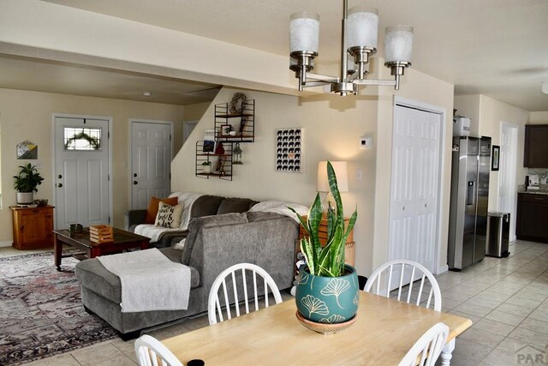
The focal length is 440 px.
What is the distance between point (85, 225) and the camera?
738cm

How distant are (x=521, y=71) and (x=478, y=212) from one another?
6.48ft

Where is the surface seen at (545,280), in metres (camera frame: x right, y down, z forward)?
(3.24, 1.17, 5.23)

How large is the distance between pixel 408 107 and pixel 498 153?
3.23m

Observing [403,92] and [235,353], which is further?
[403,92]

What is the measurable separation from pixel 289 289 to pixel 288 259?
13.2 inches

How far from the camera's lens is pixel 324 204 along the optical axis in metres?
4.46

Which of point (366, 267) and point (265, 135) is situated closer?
point (366, 267)

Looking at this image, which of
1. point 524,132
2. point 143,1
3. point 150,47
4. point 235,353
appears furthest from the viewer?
point 524,132

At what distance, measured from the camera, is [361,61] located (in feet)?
5.62

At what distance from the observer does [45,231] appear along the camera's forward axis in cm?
653

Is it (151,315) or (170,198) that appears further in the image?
(170,198)

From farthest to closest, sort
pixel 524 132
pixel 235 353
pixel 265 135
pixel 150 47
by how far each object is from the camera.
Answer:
pixel 524 132 > pixel 265 135 > pixel 150 47 > pixel 235 353

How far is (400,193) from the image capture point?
4586mm

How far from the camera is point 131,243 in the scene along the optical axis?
184 inches

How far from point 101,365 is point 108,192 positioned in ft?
16.9

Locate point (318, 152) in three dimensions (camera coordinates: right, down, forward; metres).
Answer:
(0.49, -0.34, 4.83)

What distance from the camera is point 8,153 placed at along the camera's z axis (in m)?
6.54

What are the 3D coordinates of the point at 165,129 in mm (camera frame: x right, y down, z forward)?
(-2071, -1015, 8352)

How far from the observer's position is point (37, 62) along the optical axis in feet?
14.8

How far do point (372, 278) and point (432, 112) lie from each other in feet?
10.8

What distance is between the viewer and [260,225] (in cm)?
400

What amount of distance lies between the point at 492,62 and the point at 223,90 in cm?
345
